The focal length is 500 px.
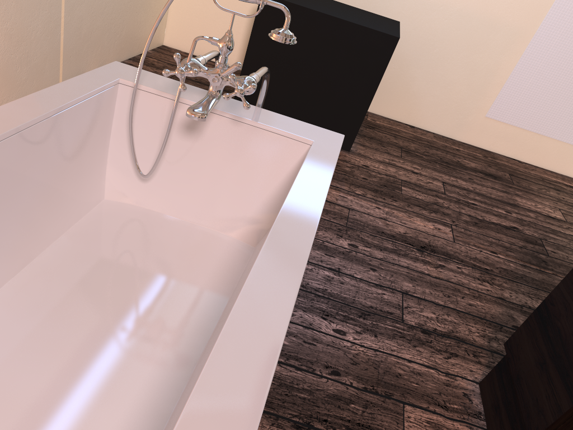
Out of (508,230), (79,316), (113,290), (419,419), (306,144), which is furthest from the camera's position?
(508,230)

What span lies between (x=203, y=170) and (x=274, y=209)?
26 centimetres

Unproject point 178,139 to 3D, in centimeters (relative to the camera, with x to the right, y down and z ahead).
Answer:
(-34, -30, 156)

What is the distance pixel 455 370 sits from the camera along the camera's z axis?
186 cm

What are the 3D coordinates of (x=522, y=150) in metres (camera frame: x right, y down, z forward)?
(2.04, -0.72, 4.28)

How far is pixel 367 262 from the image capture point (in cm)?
230

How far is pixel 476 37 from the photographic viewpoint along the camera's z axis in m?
3.88

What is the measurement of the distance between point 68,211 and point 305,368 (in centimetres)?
90

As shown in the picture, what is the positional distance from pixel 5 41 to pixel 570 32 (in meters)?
3.80

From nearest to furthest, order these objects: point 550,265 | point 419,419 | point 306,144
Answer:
1. point 306,144
2. point 419,419
3. point 550,265

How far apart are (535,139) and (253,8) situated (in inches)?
103

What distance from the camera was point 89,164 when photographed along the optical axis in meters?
1.50

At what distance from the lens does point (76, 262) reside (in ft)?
4.39

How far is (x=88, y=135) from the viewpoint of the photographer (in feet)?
4.73

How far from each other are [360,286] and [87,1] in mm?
2390

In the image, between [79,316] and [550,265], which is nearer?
[79,316]

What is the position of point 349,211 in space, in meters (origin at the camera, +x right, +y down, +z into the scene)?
(0.34, -0.13, 2.67)

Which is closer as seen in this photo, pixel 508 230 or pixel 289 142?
pixel 289 142

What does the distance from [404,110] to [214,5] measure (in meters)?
1.83

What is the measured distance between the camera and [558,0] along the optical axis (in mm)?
3651

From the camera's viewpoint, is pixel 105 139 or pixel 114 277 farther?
pixel 105 139

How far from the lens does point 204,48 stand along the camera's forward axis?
14.2ft

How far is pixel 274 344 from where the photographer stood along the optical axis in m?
0.76
